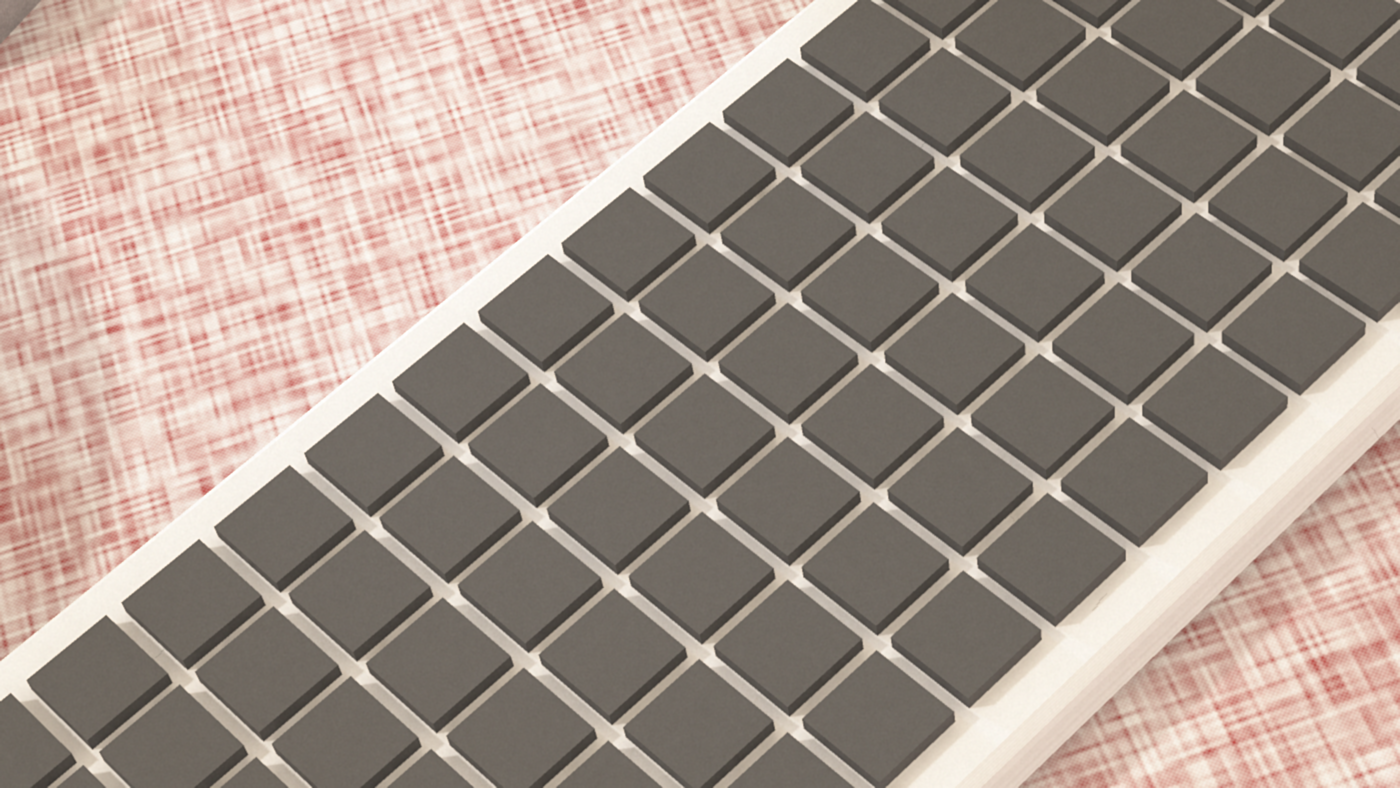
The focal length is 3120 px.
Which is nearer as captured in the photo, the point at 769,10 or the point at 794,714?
the point at 794,714

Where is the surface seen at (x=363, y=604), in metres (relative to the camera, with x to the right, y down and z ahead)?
(-0.052, 0.033, 0.485)

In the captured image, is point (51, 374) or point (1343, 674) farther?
point (51, 374)

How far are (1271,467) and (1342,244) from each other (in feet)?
0.14

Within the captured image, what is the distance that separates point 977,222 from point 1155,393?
0.04 metres

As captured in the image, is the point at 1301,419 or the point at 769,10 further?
the point at 769,10

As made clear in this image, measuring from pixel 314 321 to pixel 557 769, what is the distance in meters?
0.11

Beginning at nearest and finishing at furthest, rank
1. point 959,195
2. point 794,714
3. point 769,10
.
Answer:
point 794,714, point 959,195, point 769,10

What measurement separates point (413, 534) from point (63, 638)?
0.189 ft

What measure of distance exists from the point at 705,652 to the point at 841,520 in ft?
0.10

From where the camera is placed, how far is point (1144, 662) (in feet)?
1.57

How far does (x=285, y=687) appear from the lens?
1.568ft

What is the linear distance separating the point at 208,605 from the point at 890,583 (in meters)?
0.11

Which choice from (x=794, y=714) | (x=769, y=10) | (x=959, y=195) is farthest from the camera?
(x=769, y=10)

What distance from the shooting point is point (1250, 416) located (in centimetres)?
48.6

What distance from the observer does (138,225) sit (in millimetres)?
560

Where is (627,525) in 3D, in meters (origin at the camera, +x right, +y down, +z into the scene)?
(-0.011, 0.021, 0.488)

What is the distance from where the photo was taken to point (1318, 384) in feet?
1.61

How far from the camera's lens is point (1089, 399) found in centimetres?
49.1

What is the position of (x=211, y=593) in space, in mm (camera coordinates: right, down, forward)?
(-77, 31, 490)

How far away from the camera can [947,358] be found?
49.9 centimetres

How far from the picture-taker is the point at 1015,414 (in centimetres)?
49.1

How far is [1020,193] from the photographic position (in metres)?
0.52
